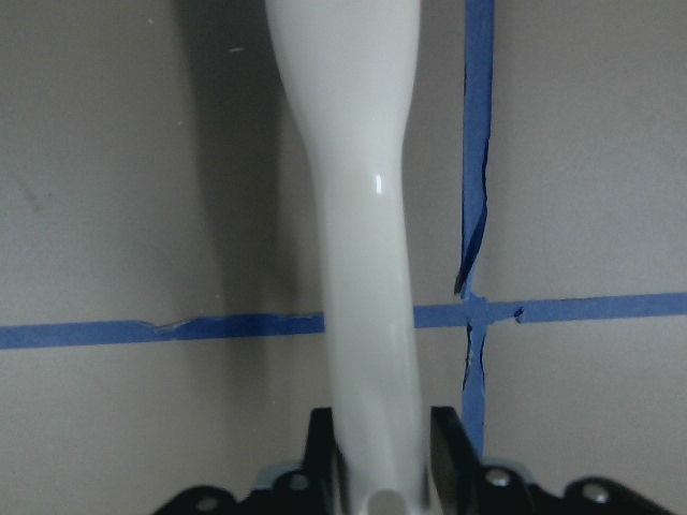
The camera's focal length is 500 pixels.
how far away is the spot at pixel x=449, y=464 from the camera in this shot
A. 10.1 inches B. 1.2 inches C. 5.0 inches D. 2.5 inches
C. 5.0 inches
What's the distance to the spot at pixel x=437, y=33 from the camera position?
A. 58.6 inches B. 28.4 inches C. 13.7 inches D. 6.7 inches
D. 6.7 inches
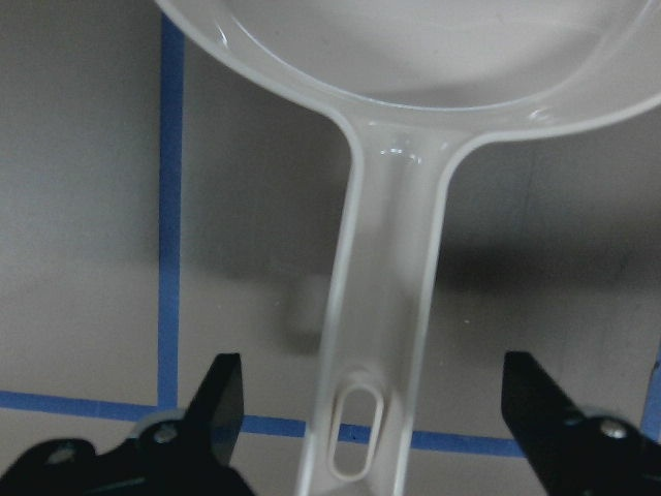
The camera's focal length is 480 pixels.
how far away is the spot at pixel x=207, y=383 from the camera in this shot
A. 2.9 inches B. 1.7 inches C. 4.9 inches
C. 4.9 inches
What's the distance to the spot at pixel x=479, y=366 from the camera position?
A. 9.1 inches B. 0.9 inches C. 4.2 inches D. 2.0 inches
A. 9.1 inches
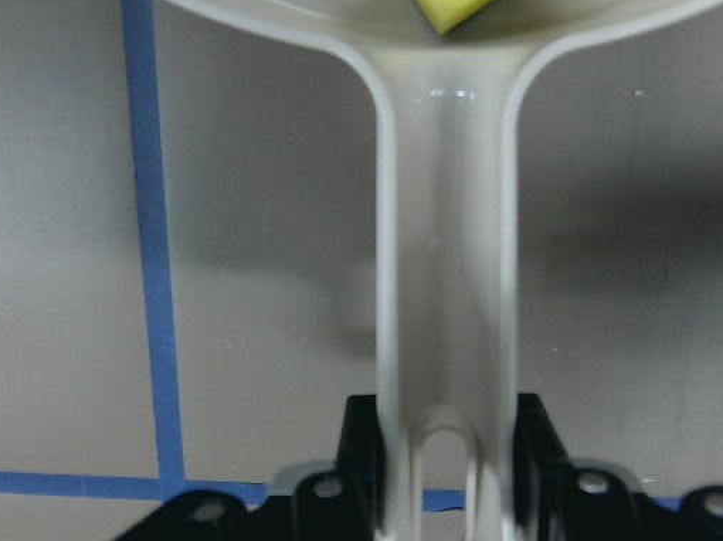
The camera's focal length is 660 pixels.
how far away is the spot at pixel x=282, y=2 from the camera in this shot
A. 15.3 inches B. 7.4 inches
B. 7.4 inches
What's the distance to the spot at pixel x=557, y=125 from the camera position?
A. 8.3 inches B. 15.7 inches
A. 8.3 inches
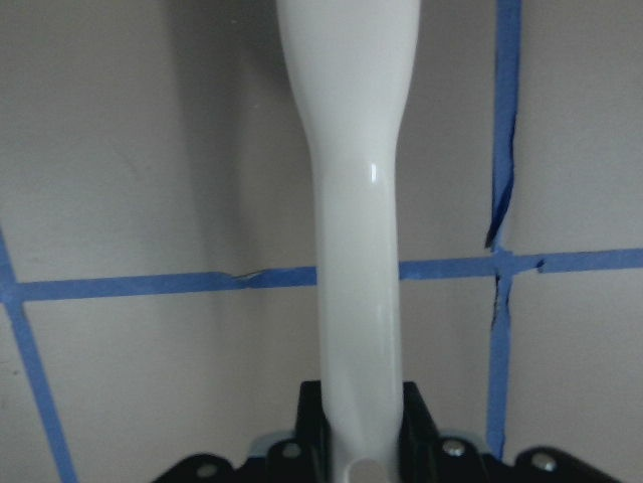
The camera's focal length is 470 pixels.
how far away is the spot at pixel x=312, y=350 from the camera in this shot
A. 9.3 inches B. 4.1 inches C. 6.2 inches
A. 9.3 inches
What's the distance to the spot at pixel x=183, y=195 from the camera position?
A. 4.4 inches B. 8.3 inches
B. 8.3 inches
